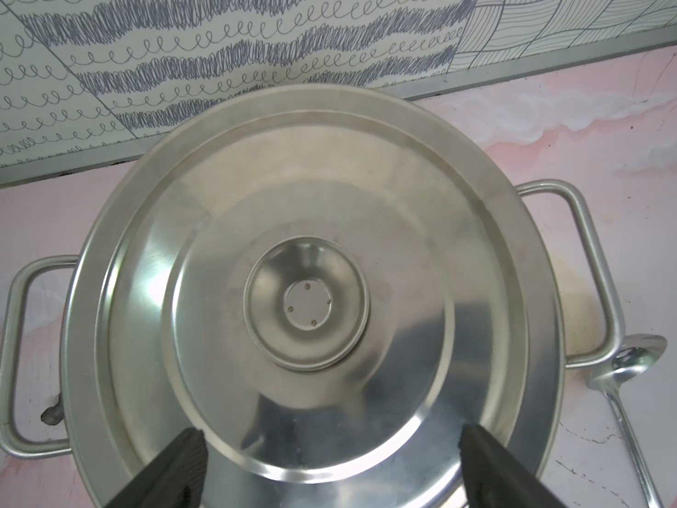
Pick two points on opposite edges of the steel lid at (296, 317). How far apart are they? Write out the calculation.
Real size ~ 26.4 cm
Endpoints: (66, 317), (559, 317)
Size in pixels = 559 - 66 = 493 px
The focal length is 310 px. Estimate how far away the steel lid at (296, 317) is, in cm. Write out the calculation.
Distance from the camera = focal length * real size / size in pixels = 310 * 26.4 / 493 = 16.6 cm
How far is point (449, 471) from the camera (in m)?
0.148
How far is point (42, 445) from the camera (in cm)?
15.3
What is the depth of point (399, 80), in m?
0.400
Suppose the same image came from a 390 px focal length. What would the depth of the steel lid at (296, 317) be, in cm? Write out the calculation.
Distance from the camera = focal length * real size / size in pixels = 390 * 26.4 / 493 = 20.9 cm
